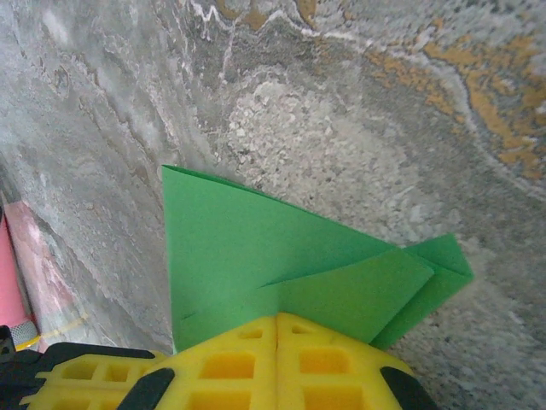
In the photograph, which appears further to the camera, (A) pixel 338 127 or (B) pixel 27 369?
(B) pixel 27 369

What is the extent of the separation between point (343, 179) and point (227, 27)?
5.1cm

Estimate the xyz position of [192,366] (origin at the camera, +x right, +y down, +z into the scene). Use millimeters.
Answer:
(-16, 31, 65)

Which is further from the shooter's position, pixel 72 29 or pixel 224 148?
pixel 72 29

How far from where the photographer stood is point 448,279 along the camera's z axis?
0.06 metres

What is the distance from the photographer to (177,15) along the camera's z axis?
99 millimetres

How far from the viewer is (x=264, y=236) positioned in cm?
8.9

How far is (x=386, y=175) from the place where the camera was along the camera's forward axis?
66 millimetres

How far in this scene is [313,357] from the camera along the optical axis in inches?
2.81

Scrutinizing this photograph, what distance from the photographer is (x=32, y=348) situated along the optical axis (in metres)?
0.37

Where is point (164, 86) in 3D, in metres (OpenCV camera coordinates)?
(-0.037, -0.040, 0.111)

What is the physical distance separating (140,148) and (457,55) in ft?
0.37

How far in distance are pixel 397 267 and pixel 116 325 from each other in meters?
0.18

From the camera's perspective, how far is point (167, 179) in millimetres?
110

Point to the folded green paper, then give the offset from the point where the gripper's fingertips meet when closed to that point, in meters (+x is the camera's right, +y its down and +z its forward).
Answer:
[255,248], offset (-0.006, -0.023, -0.002)

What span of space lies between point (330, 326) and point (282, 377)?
0.077ft

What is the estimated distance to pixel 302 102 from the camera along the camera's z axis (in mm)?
76

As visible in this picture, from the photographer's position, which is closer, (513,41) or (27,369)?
(513,41)
